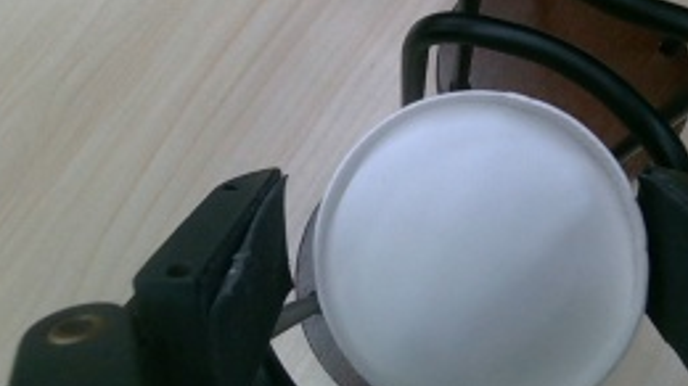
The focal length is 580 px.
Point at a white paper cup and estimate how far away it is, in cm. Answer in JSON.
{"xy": [480, 236], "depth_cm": 8.3}
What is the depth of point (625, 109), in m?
0.098
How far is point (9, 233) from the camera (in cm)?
23.3
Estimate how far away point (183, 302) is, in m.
0.067
